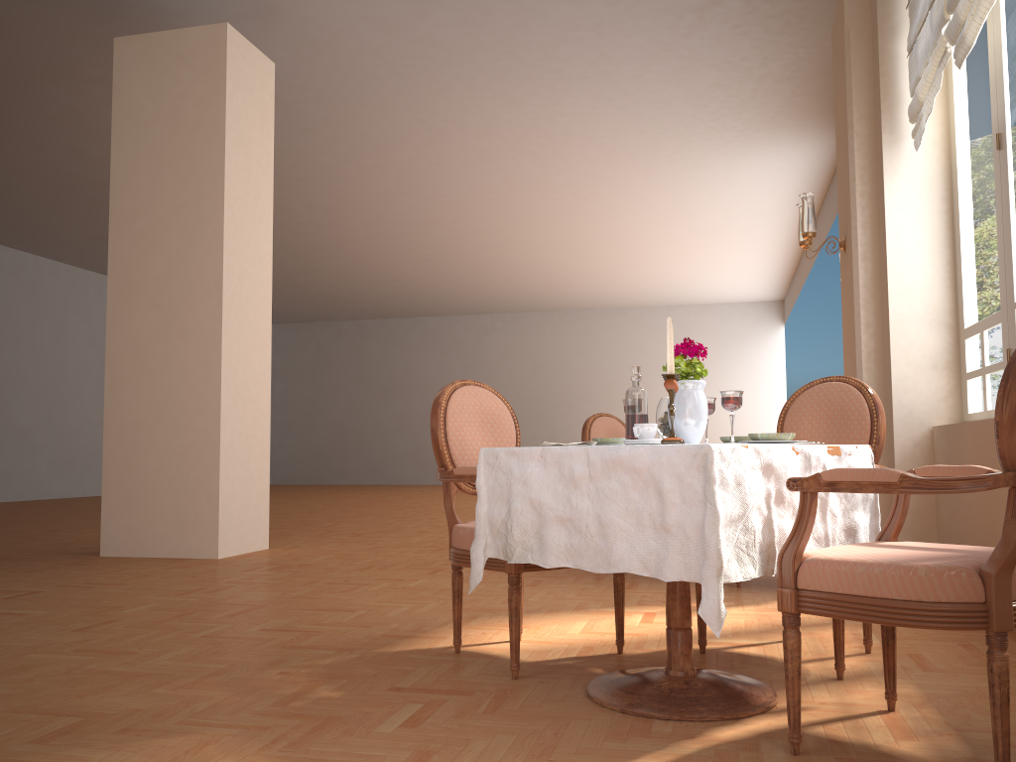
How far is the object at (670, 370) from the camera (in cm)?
224.5
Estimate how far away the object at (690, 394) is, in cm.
241.8
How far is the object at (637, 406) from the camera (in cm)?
247.3
